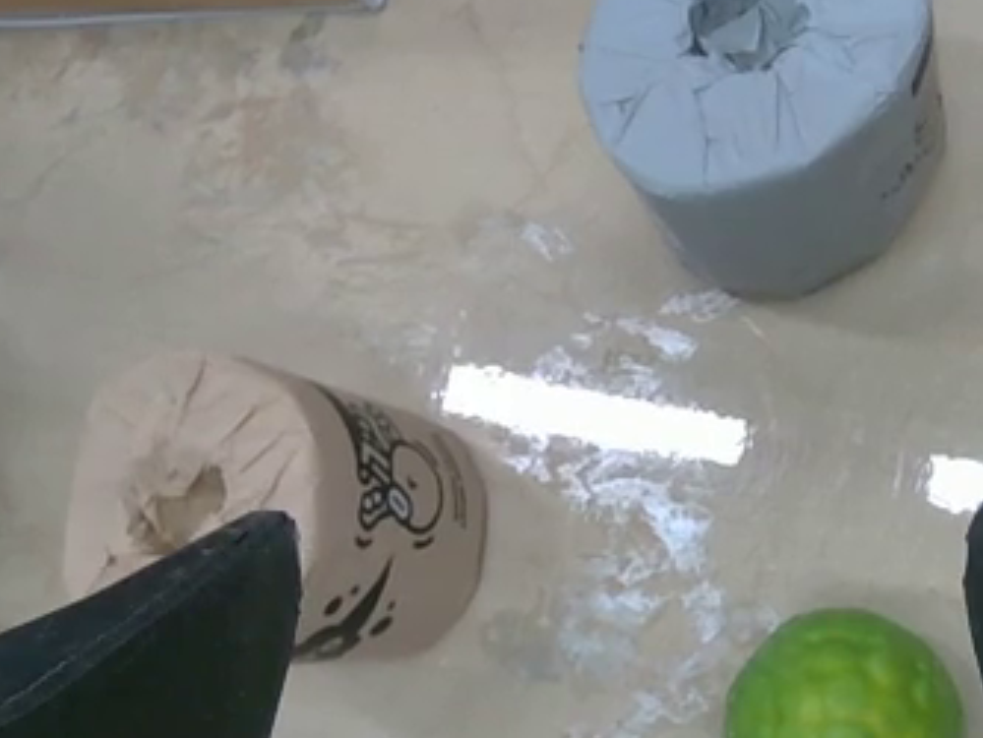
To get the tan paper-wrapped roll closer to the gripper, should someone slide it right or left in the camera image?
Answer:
right
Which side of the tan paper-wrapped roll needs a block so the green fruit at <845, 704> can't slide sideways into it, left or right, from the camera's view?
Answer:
right
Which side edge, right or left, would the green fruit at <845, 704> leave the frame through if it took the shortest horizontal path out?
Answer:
right
